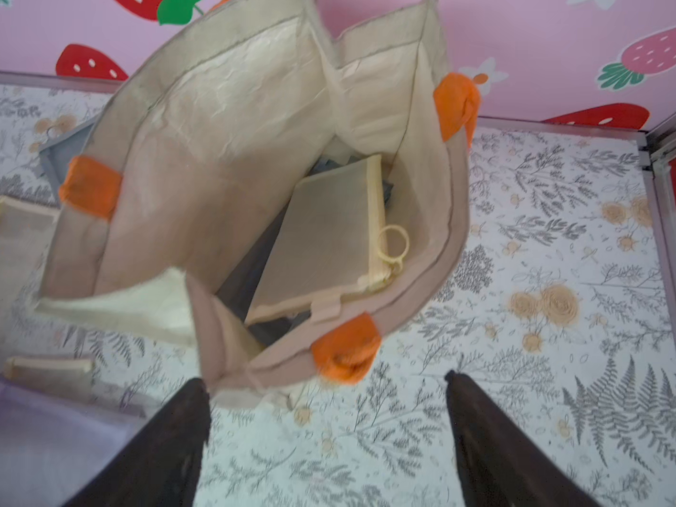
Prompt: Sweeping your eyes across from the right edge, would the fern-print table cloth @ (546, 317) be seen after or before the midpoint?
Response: Before.

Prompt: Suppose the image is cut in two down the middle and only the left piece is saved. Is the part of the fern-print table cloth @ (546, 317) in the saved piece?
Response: No.

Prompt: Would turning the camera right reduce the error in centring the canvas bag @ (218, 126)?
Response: No.

